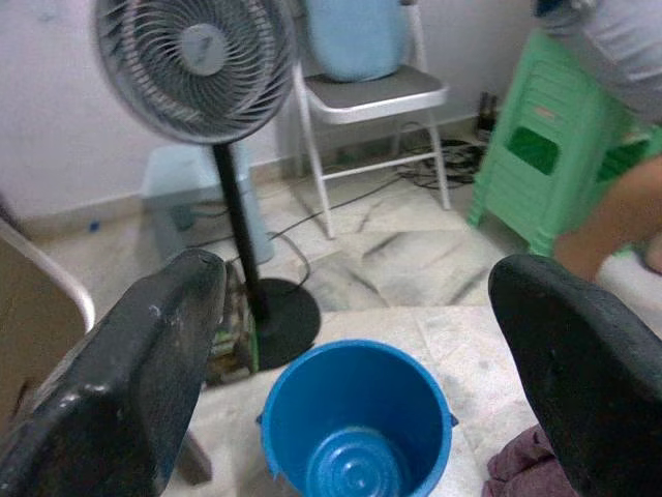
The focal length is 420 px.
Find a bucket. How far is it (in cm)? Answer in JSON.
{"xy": [364, 444], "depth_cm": 80.2}
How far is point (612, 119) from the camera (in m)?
0.85
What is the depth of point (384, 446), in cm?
79.6
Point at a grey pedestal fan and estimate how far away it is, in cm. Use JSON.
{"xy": [201, 67], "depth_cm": 56.0}
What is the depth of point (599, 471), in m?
0.07
